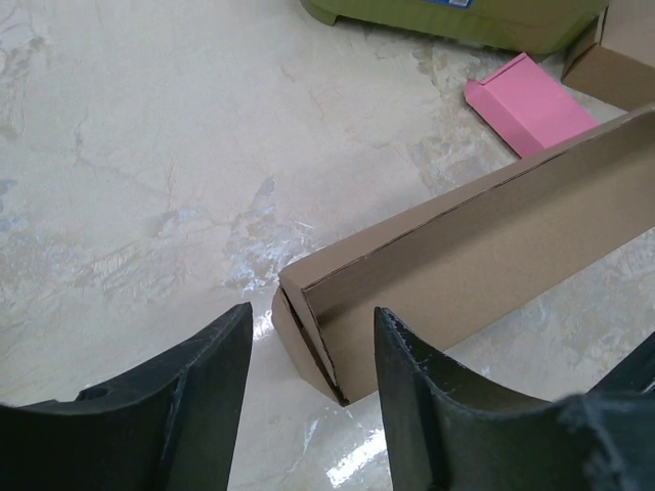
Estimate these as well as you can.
**Question:** Which direction must the small pink box located at (x=522, y=102) be moved, horizontally, to be centred in the photograph?
**Answer:** left

**Question:** With the small pink box located at (x=522, y=102) as the fixed target, is the small cardboard box located at (x=461, y=260) moved down or up in the image?
**Answer:** up

**Question:** Does a 48 cm forward stroke of the gripper carry the fingertips past the small pink box located at (x=522, y=102)?
**Answer:** Yep

**Question:** Is the small pink box located at (x=522, y=102) farther from the camera or closer to it than the small cardboard box located at (x=461, y=260)?
**Answer:** farther

**Question:** Horizontally in the frame, is the small cardboard box located at (x=461, y=260) to the right or left of the hand?
**Answer:** right

